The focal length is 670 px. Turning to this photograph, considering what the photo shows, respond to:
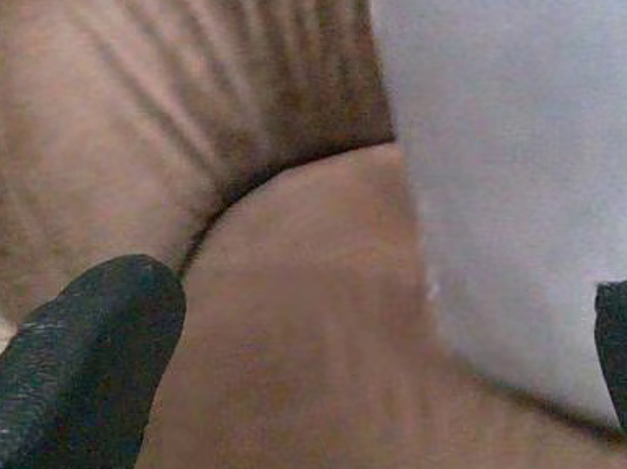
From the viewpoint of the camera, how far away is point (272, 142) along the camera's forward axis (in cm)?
70.7

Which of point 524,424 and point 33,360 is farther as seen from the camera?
point 524,424

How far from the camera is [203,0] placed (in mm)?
611

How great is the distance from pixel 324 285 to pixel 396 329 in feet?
0.270

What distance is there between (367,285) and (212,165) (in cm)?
21.0

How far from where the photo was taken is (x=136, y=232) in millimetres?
626

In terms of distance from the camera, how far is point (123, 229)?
2.011 ft

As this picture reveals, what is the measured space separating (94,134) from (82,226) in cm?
8.0

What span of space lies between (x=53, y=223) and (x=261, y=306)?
0.189m

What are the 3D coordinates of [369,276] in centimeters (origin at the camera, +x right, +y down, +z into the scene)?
(5.1, 3.9, 60.2)

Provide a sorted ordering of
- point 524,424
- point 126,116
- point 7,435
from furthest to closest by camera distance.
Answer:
point 126,116 > point 524,424 > point 7,435

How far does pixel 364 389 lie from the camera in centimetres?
52.1

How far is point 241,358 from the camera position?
1.828 feet

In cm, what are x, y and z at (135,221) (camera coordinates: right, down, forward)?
(-16.6, -1.2, 62.5)

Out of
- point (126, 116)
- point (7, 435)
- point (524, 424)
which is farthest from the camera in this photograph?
point (126, 116)

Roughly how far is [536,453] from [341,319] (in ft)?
0.618

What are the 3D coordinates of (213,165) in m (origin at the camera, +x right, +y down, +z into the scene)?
(-0.101, -0.070, 0.684)

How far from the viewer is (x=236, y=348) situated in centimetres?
56.5

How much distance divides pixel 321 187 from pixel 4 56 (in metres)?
0.325

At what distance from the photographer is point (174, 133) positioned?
63.7 cm

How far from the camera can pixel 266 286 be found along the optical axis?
0.611 metres

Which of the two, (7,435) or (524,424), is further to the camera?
(524,424)
